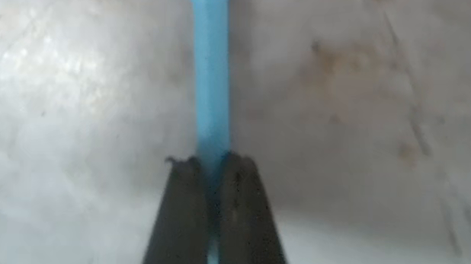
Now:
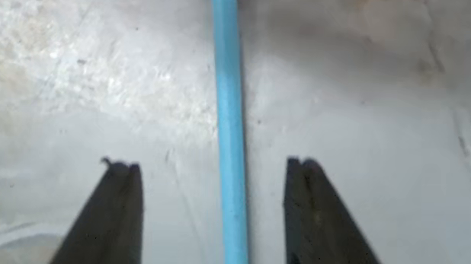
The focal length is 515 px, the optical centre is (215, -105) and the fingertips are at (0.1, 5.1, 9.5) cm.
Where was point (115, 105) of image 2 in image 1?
[21, 206]
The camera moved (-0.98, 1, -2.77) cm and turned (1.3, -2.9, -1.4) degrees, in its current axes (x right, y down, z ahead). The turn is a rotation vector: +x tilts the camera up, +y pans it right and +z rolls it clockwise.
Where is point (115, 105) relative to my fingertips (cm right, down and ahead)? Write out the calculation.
In image 1: (21, 206)
Lens distortion: small
With the camera's turn undone = (21, 206) rotated by (-1.3, 2.9, 1.4) degrees = (40, 212)
Parallax in y = 212 - 105 = 107 px
Pixels from centre = 212 - (-105) = 317 px
Depth = (focal length · move down - pixels from centre · move ahead) / parallax = (515 · 1 - 317 · (-2.77)) / 107 = (515 - (-878.09)) / 107 = 1393.09 / 107 = 13.0 cm
Right of the camera ≈ -2.5 cm
Down from the camera ≈ 5.0 cm
From the fingertips = (right, down, depth) - fingertips = (-2.5, 5.0, 13.0) - (0.1, 5.1, 9.5) = (-2.6, -0.1, 3.5) cm
Would the fingertips close on that exact spot? no
